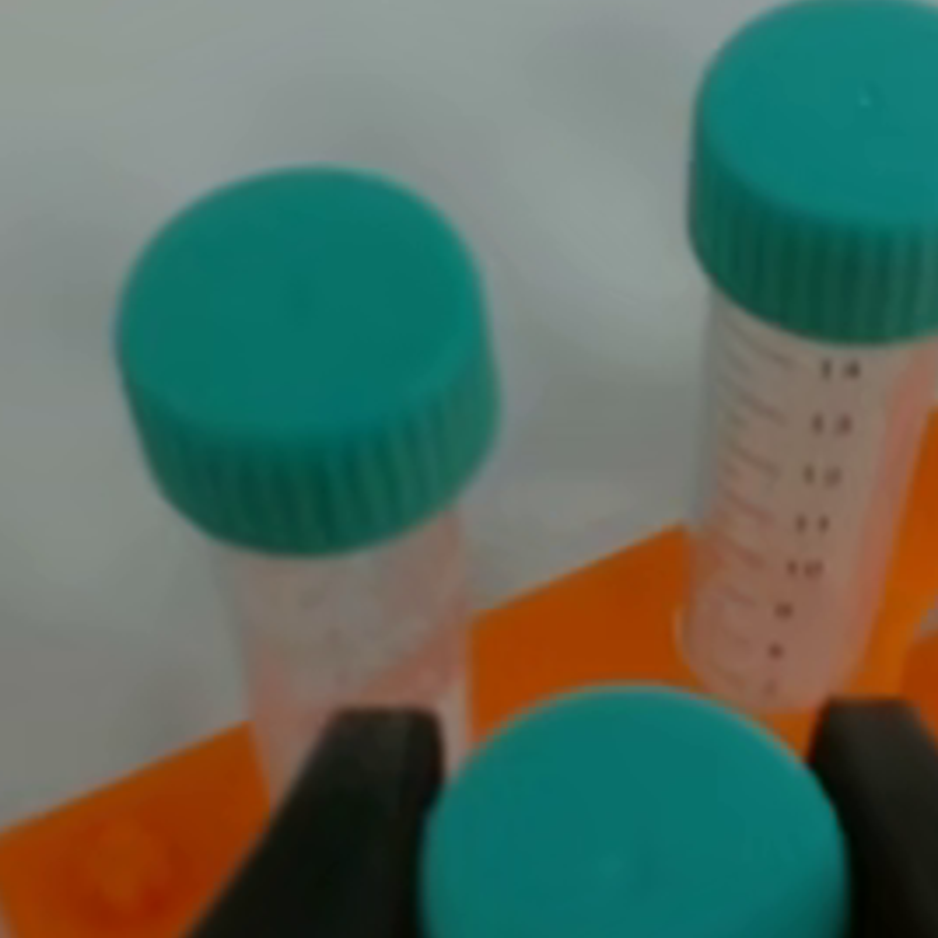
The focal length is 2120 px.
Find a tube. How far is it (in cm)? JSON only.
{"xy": [628, 908], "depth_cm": 9.6}
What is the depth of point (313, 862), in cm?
9.4
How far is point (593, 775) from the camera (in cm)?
10.0
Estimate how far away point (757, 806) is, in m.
0.10
